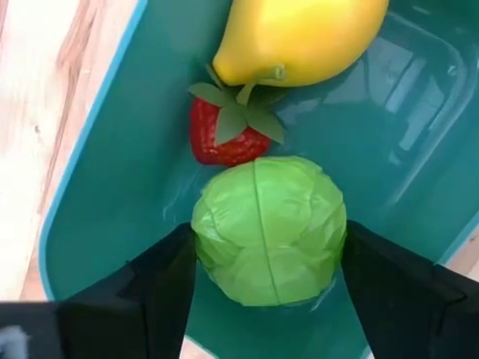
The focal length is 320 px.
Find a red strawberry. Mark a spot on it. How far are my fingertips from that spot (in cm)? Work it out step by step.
Where the fingertips would meet: at (266, 234), depth ~ 10.9 cm
Red strawberry: at (237, 126), depth ~ 11.4 cm
Ahead = object depth - fingertip depth = 11.4 - 10.9 = 0.5 cm
Right of the fingertips ~ -1.0 cm
Down from the fingertips ~ -3.7 cm
Distance = sqrt(ahead**2 + right**2 + down**2) = sqrt(0.5**2 + (-1.0)**2 + (-3.7)**2) = 3.9 cm
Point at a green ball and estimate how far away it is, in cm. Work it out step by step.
Pixel: (269, 210)
Edge pixels: (197, 245), (346, 217)
Size in the image = sqrt((346 - 197)**2 + (245 - 217)**2) = 152 px
Actual size ~ 4.3 cm
Distance from the camera = focal length * actual size / size in the image = 320 * 4.3 / 152 = 9.1 cm
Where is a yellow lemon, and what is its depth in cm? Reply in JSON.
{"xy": [302, 36], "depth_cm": 8.7}
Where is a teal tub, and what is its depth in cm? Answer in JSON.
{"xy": [422, 129], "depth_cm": 12.0}
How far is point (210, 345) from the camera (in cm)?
11.7
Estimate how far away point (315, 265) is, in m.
0.09
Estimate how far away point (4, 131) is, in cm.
16.0
